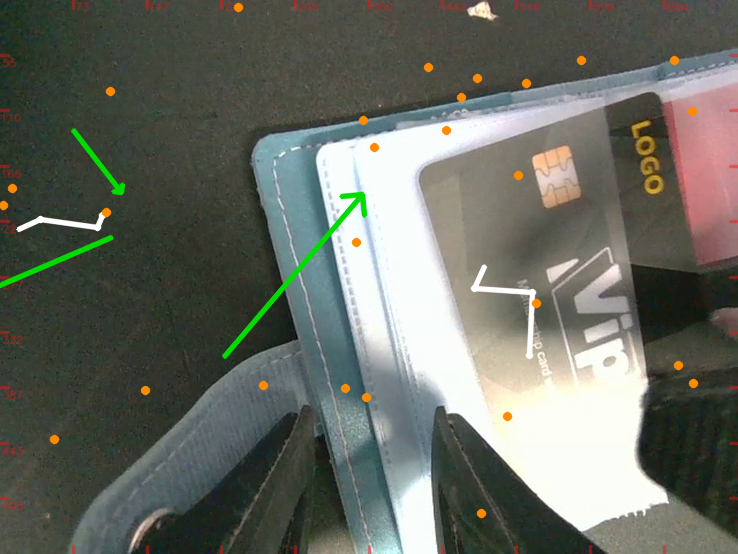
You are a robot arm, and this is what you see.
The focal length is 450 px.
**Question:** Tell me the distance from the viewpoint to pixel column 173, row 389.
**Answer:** Approximately 0.090 meters.

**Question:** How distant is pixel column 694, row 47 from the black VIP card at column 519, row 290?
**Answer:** They're about 0.085 meters apart.

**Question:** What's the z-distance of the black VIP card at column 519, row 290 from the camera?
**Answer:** The black VIP card at column 519, row 290 sits about 0.092 meters away.

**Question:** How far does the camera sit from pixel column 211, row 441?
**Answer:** Estimated at 0.071 meters.

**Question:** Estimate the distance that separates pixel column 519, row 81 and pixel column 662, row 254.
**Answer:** I'd say 0.050 meters.

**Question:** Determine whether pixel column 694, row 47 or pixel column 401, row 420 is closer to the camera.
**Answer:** It looks like pixel column 401, row 420 is nearer.

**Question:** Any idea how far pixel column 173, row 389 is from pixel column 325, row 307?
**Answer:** Best guess: 0.035 meters.

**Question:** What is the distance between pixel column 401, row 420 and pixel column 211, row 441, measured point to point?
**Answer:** About 0.039 meters apart.

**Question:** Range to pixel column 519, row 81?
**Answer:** 0.104 meters or so.

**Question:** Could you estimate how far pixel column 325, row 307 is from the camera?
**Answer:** Roughly 0.089 meters from the viewpoint.

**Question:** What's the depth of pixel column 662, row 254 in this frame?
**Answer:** The depth is 0.097 meters.

